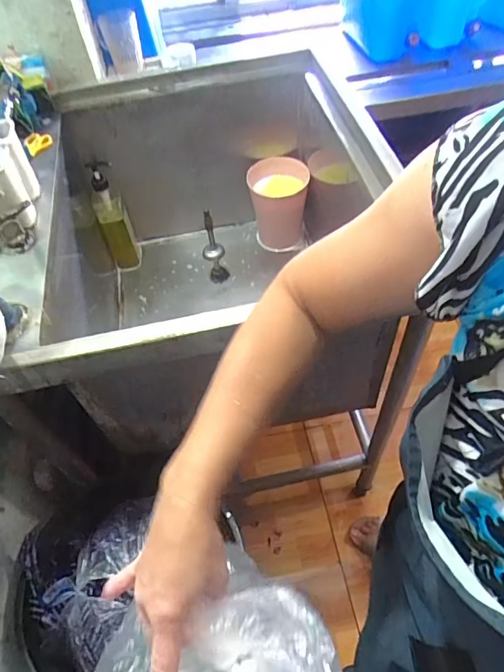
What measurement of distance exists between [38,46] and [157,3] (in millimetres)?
1327

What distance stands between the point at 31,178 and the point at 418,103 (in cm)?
127.7

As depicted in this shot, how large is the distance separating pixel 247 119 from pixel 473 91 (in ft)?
2.996

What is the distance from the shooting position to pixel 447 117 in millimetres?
1600

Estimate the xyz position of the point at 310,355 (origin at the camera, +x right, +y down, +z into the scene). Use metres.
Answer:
(0.051, 0.017, 0.413)

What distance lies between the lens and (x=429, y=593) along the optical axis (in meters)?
0.469

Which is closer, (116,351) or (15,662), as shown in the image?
(116,351)

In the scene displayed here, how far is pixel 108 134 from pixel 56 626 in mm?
979

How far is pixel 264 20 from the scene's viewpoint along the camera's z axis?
2.087 m

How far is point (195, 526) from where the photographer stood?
1.186 feet

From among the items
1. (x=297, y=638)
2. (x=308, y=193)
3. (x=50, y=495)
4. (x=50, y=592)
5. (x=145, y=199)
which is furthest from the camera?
(x=145, y=199)

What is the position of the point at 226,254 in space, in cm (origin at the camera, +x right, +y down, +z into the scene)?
(-6.9, -22.0, 128.0)

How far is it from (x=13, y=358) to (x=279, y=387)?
365 mm

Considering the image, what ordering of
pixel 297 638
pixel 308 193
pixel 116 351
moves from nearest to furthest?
pixel 297 638 < pixel 116 351 < pixel 308 193

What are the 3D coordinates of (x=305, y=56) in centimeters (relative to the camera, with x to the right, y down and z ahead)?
(12.1, -63.2, 107.1)

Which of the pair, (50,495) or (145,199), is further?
(145,199)

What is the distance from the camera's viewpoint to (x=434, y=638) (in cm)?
45.6

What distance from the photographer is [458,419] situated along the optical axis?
0.296 m

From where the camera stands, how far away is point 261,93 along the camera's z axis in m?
1.110

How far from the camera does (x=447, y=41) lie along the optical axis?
1.584 meters

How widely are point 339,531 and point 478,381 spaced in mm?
1203

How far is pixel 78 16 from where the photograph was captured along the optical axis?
1102 millimetres
